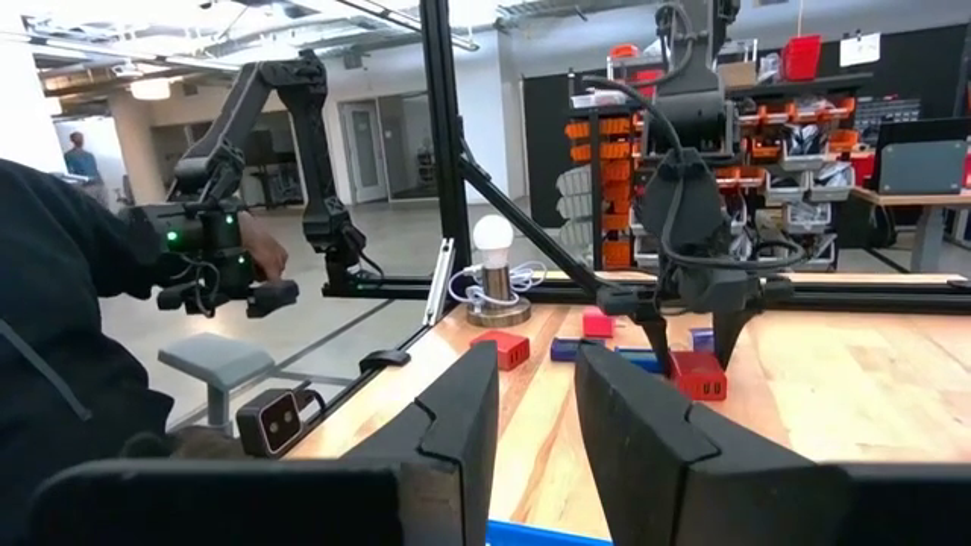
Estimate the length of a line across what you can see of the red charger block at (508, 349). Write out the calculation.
True size ≈ 5.7 cm
Opposite edges: (488, 333), (523, 362)
Apparent size = √((523 − 488)² + (362 − 333)²) = 45 px
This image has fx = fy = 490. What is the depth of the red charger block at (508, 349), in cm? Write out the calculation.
Distance from the camera = focal length × true size / apparent size = 490 × 5.7 / 45 = 62.1 cm
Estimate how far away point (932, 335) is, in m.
0.553
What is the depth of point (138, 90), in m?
4.853
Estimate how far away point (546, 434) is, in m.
0.434
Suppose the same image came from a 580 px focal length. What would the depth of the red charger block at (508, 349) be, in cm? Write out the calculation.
Distance from the camera = focal length × true size / apparent size = 580 × 5.7 / 45 = 73.5 cm
